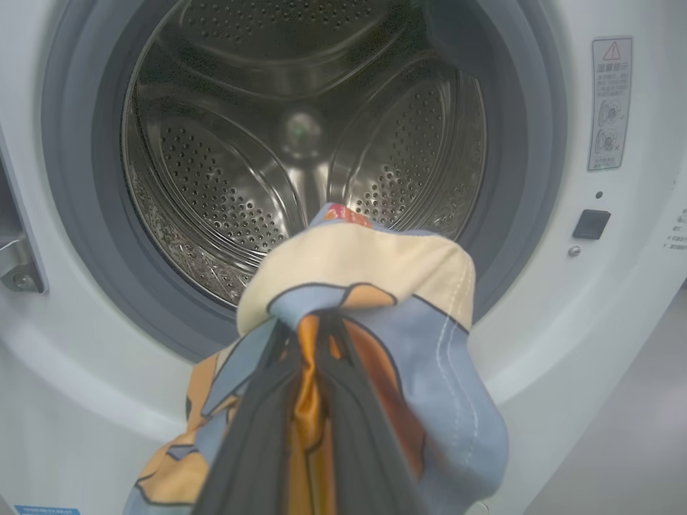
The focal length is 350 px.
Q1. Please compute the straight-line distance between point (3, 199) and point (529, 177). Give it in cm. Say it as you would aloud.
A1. thirty-four centimetres

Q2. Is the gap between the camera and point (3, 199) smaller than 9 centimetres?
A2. no

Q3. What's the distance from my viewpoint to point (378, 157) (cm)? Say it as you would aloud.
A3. fifty-eight centimetres

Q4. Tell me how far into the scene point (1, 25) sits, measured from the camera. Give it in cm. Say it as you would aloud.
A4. seventeen centimetres

